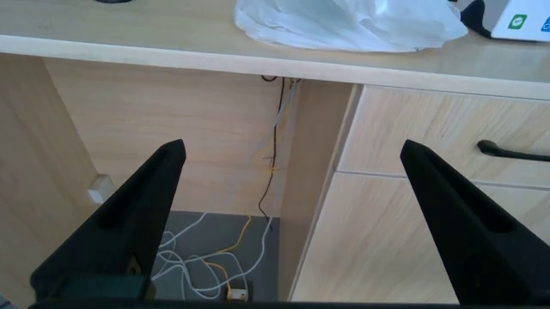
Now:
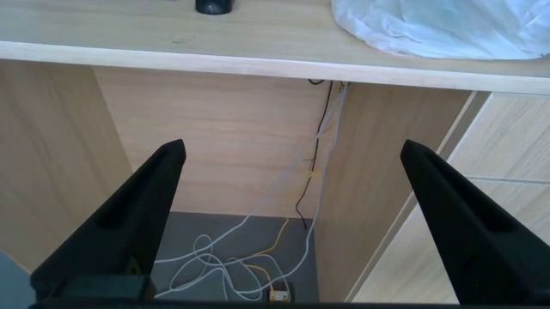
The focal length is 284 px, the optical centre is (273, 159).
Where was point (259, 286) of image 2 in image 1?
[218, 284]
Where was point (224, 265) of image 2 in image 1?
[184, 262]
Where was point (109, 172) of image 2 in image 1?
[64, 165]
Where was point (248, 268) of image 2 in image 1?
[209, 265]
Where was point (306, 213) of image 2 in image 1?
[269, 211]
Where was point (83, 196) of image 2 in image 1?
[32, 189]
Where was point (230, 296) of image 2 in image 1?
[187, 294]
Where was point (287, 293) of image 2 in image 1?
[245, 291]
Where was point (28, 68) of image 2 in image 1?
out of view
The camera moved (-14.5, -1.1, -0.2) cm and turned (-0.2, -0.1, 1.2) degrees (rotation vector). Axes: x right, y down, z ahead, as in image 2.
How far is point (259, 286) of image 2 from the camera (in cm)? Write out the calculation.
In image 1: (218, 284)
Lens distortion: small
With the camera's turn undone = (218, 284) rotated by (0.2, 0.1, -1.2) degrees = (221, 284)
Shift in x = 221 − 259 = -38 px
Pixels from centre = 221 − 273 = -52 px
Depth = (focal length × move right − pixels from centre × move ahead) / shift = (284 × (-14.5) − (-52) × (-0.2)) / (-38) = (-4118 − 10.4) / (-38) = -4128.4 / (-38) = 108.6 cm
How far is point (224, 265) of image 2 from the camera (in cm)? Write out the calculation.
In image 1: (184, 262)
Lens distortion: small
With the camera's turn undone = (184, 262) rotated by (0.2, 0.1, -1.2) degrees = (187, 263)
Shift in x = 187 − 224 = -37 px
Pixels from centre = 187 − 273 = -86 px
Depth = (focal length × move right − pixels from centre × move ahead) / shift = (284 × (-14.5) − (-86) × (-0.2)) / (-37) = (-4118 − 17.2) / (-37) = -4135.2 / (-37) = 111.8 cm
